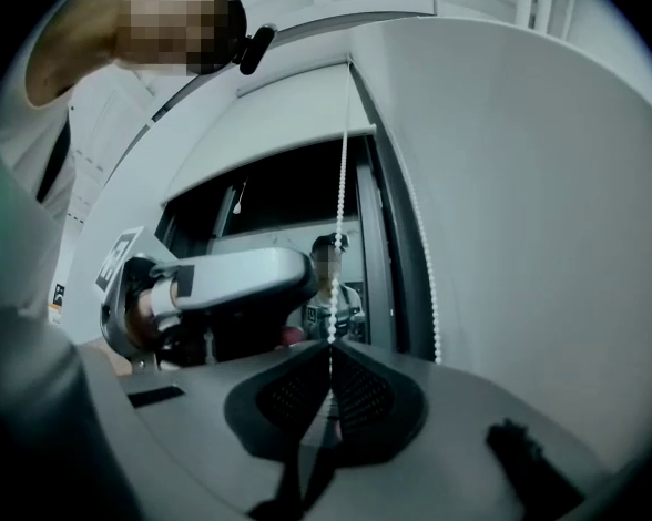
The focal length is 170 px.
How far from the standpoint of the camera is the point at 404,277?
0.204 meters

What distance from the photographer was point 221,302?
0.276 feet

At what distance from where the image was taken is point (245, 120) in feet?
1.661

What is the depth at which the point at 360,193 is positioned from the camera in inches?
11.81

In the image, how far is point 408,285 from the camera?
20.0 cm

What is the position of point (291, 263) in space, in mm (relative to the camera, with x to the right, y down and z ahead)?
(-20, 2, 97)

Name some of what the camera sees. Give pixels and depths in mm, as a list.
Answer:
- covering (265, 126): 430 mm

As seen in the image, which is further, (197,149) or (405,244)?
(197,149)

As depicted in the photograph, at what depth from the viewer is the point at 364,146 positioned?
1.111 ft

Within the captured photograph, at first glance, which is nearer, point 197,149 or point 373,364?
point 373,364

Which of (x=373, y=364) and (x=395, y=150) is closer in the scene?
(x=373, y=364)

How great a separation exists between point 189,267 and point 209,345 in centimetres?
6.9

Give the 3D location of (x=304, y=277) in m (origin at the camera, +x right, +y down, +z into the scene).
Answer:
(-0.013, 0.010, 0.099)

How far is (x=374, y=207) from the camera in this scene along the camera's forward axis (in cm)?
28.4

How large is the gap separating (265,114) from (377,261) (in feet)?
2.153

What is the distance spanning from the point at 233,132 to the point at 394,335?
2.555 ft

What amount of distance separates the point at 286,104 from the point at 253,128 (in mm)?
162

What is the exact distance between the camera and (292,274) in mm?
96
